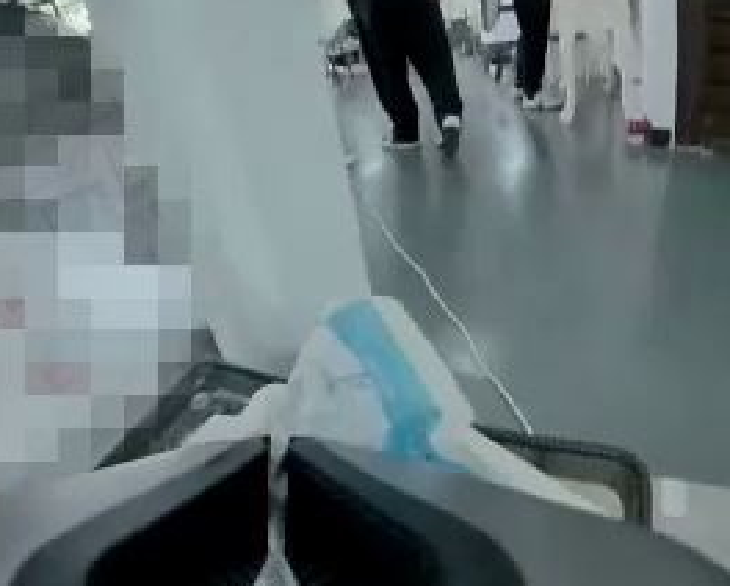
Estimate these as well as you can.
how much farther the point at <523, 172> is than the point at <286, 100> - 1388 millimeters
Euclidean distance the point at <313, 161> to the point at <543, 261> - 1002 millimeters
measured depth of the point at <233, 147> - 511 millimeters
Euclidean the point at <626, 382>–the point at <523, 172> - 1280 millimeters
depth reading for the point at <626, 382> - 942 millimeters
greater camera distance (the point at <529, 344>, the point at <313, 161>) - the point at <529, 344>
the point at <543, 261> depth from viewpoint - 1375 millimeters
